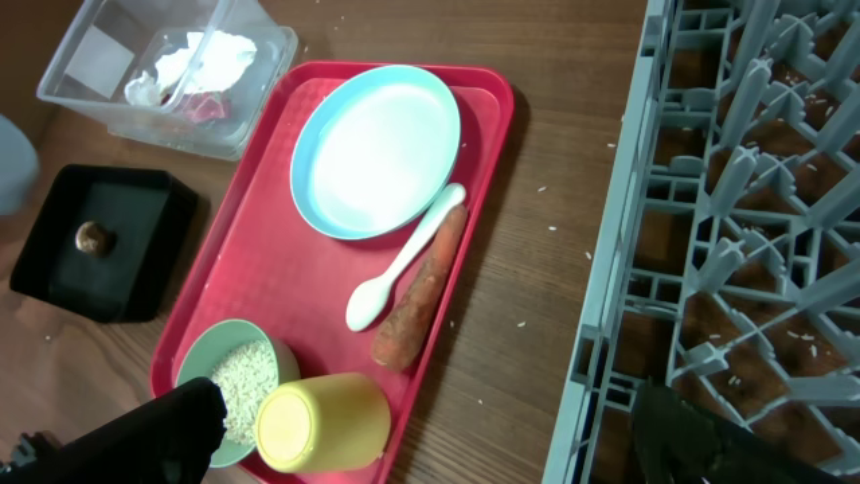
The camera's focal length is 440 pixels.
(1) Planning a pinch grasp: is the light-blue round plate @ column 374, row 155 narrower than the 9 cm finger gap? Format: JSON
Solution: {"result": false}
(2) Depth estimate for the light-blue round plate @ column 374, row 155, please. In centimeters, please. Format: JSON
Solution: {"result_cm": 43.7}
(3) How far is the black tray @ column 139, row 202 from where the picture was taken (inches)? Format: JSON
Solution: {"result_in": 22.7}
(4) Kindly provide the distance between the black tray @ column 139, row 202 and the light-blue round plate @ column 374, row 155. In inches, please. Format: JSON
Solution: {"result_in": 14.2}
